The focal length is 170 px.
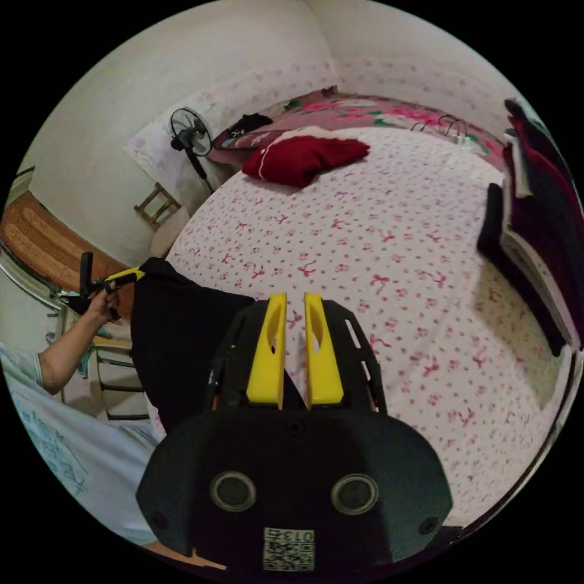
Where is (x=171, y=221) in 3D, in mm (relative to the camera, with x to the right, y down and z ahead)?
(-1130, -686, 1256)

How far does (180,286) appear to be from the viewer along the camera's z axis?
353 mm

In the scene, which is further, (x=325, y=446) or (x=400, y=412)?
(x=400, y=412)

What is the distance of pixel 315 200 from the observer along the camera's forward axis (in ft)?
1.18

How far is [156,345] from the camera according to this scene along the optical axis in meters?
0.32

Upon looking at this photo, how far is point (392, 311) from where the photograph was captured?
0.23m

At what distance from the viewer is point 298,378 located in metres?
0.24

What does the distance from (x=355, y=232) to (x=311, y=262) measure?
105mm

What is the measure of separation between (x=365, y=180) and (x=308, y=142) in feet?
0.62

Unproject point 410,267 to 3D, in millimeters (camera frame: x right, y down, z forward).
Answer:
(197, -47, 243)

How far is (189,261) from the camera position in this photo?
1.382 feet

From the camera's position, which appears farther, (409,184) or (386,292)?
(409,184)

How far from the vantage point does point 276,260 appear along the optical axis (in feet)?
1.07

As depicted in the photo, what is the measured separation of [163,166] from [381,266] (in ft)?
6.29

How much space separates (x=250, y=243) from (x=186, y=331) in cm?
23.8

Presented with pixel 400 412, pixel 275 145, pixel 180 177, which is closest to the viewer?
pixel 400 412

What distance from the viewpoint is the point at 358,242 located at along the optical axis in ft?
0.95

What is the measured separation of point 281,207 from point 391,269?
0.947 feet

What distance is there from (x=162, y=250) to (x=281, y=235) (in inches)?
51.80

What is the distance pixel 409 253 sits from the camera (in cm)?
25.1

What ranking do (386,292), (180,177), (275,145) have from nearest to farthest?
(386,292), (275,145), (180,177)

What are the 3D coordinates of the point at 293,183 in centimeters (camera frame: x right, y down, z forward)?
(0.2, -29.0, 38.5)

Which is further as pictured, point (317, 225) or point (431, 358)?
point (317, 225)
